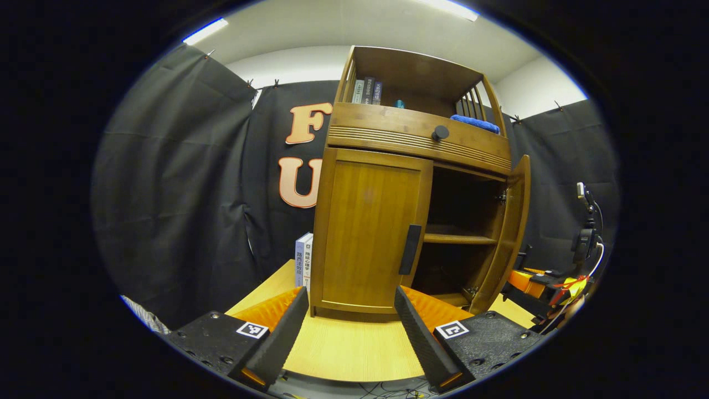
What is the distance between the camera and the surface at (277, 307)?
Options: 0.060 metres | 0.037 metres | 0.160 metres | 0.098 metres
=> 0.098 metres
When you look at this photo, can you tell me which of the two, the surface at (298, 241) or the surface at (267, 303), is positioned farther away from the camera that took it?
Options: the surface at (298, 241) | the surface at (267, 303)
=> the surface at (298, 241)
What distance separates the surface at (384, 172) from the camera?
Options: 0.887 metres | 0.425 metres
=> 0.425 metres
